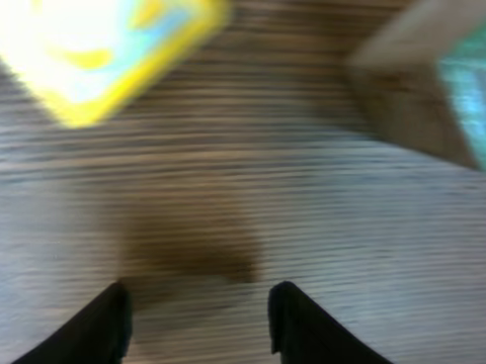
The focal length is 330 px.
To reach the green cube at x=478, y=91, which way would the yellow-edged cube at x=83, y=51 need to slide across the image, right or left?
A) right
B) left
A)
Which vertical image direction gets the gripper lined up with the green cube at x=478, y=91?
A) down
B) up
B)
